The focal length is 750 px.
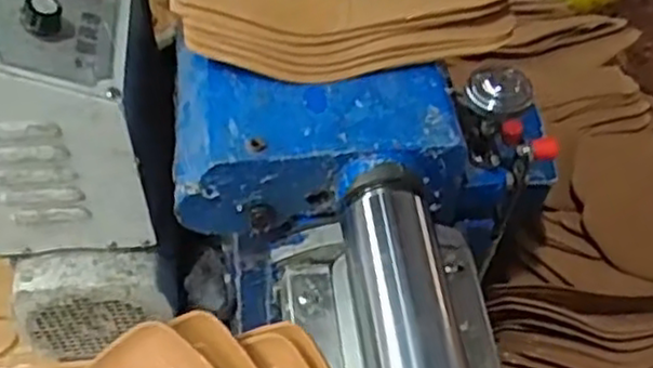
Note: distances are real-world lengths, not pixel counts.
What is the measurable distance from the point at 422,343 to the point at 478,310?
0.326 feet

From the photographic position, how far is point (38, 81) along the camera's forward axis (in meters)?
0.463

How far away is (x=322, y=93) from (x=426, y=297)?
0.150m

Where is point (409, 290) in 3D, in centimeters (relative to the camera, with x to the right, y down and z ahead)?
(4.5, 5.8, 40.9)

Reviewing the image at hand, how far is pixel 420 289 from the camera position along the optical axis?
40.9 cm

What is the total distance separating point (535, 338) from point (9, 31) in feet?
1.520

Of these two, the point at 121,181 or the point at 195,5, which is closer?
the point at 195,5

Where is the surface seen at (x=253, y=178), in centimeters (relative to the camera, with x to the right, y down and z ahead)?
(-4.4, -0.4, 45.2)

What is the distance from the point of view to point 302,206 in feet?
1.579

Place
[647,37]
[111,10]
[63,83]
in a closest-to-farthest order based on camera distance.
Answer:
[63,83]
[111,10]
[647,37]

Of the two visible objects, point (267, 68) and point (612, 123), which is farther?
point (612, 123)

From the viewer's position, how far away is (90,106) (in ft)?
1.585

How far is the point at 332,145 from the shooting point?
0.449 meters

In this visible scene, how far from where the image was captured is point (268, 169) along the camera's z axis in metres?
0.449

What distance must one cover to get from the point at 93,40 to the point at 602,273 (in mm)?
489

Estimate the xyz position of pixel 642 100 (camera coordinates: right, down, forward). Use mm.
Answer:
(320, -85, 772)

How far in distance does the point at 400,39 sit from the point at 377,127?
0.199 ft

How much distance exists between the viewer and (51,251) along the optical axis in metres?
0.600

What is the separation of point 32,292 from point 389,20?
1.147ft

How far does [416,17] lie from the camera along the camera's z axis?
47.4 cm

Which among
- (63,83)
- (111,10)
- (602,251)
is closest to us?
(63,83)

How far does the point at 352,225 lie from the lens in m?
0.443

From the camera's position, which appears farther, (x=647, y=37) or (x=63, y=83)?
(x=647, y=37)
